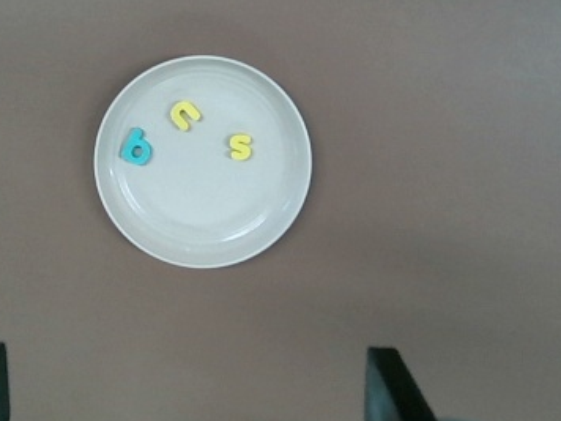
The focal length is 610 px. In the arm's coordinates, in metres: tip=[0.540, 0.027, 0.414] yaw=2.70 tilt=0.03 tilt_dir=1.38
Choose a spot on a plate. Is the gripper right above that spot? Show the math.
Plate: pixel (202, 144)
Spot straight below the gripper: (214, 139)
Gap right in the image: about -0.010 m
Gap up in the image: about -0.004 m
Image right, in the arm's axes = (cos(yaw), sin(yaw)) = (cos(2.70), sin(2.70)) = (-0.904, 0.427)
Image up, in the arm's axes = (-sin(yaw), cos(yaw)) = (-0.427, -0.904)
Move = gap right * image right + gap up * image up = -0.010 * (-0.904, 0.427) + (-0.004) * (-0.427, -0.904) = (0.011, -0.001) m
New position = tip + move = (0.540, 0.027) + (0.011, -0.001) = (0.551, 0.026) m
Length of the move = sqrt(0.011^2 + (-0.001)^2) = 0.011 m
Lined up (within 0.02 m)? 0.011 < 0.02, so yes
